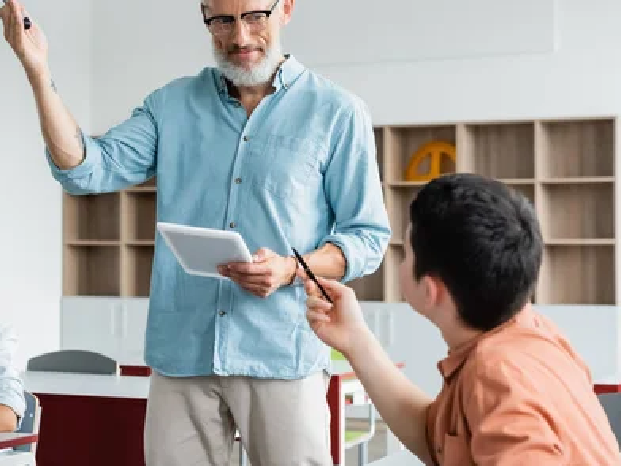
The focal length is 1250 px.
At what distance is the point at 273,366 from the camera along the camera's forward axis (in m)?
2.24

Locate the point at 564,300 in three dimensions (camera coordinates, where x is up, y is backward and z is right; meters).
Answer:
(-0.41, -7.69, 1.55)

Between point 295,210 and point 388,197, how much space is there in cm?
576

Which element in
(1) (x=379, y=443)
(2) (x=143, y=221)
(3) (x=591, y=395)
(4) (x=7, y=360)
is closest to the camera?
(3) (x=591, y=395)

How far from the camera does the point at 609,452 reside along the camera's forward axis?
5.12 feet

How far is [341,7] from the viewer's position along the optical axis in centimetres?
832

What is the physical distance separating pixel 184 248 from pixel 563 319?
5595 mm

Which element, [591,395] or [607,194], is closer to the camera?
[591,395]

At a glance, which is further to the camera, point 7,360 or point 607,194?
point 607,194

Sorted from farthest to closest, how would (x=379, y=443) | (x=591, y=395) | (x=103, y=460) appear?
(x=379, y=443)
(x=103, y=460)
(x=591, y=395)

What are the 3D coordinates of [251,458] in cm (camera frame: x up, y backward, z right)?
(-41, -227, -11)

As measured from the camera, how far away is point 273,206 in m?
2.28

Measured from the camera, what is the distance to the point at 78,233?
903cm

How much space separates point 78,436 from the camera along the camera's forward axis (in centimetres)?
393

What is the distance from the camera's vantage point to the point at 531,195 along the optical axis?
25.3 ft

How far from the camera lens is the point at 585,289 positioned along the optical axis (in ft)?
25.1

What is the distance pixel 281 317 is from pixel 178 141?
0.40 metres

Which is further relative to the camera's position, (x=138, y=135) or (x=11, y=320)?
(x=11, y=320)

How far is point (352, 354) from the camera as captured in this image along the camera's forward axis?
5.98 ft

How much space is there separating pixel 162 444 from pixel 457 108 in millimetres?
5927

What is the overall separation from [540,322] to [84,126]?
7604 millimetres

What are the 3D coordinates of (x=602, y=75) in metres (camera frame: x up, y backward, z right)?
(0.95, -7.63, 1.77)

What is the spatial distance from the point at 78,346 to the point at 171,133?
6602mm
